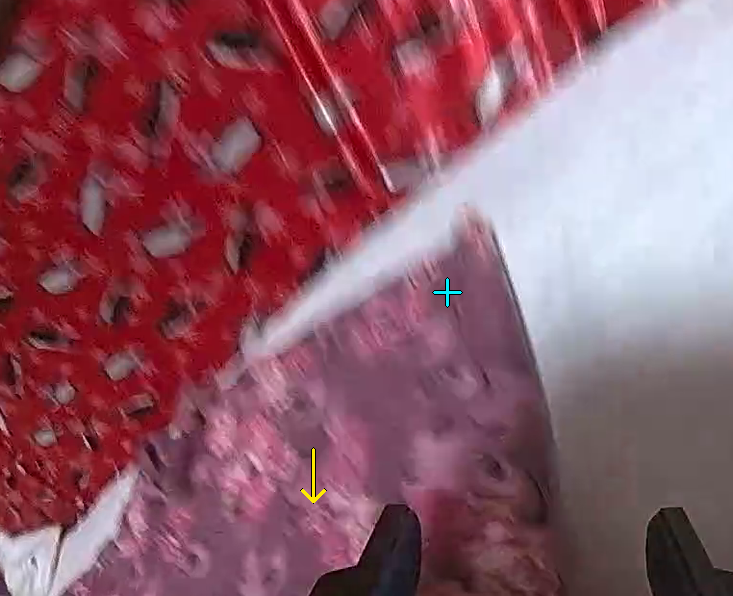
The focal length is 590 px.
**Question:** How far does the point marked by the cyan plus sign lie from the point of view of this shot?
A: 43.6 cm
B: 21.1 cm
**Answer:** B

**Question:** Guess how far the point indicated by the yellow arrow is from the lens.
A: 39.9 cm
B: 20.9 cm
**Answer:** B

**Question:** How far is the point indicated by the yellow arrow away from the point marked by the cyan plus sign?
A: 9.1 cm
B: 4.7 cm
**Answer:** A

